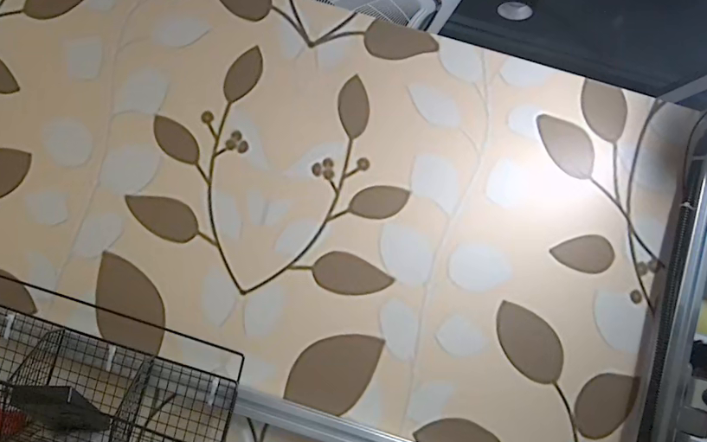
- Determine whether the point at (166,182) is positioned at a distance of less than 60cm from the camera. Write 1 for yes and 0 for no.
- 0
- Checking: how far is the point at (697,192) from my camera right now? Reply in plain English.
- Looking through the camera, the point at (697,192) is about 86.6cm away.
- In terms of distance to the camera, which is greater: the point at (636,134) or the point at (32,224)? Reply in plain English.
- Depth comparison of the point at (636,134) and the point at (32,224): the farther is the point at (636,134).
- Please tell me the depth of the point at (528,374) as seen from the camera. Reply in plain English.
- The camera is separated from the point at (528,374) by 84.3cm.
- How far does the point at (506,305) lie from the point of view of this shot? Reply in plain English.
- The camera sees the point at (506,305) at a depth of 84.5cm.
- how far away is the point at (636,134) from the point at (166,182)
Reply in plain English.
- The distance separating the point at (166,182) and the point at (636,134) is roughly 65.3cm.
